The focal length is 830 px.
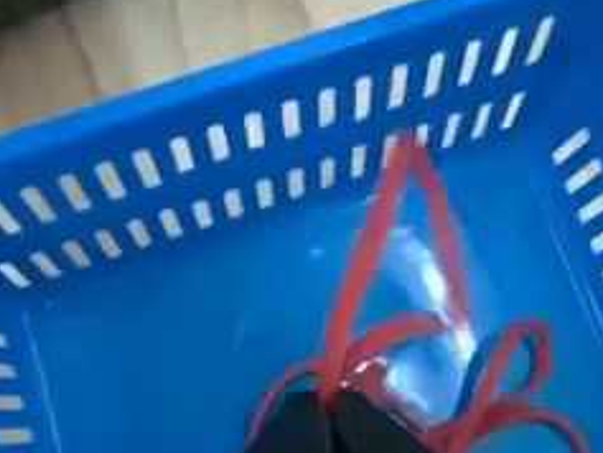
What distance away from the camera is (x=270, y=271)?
18.5cm

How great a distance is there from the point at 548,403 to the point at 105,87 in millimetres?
125

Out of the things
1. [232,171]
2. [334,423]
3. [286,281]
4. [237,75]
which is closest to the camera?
[334,423]

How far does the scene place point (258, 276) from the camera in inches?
7.28

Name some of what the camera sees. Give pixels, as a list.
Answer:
- blue bin (192, 153)

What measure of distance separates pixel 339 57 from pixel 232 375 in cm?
7.4

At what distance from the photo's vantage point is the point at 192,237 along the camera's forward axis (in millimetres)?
183

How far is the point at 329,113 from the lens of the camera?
19.1 centimetres

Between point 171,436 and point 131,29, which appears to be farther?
point 131,29

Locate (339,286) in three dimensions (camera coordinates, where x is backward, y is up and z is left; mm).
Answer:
(-184, -14, -8)

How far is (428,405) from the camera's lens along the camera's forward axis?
0.18 metres

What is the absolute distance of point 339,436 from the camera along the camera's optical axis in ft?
0.29

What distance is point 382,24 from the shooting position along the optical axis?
0.466 feet

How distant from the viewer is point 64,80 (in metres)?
0.20

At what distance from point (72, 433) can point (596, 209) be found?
0.12 m

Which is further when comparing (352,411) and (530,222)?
(530,222)

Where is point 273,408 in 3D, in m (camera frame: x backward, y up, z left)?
(-0.178, -0.040, 0.006)

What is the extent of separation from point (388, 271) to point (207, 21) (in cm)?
7.6
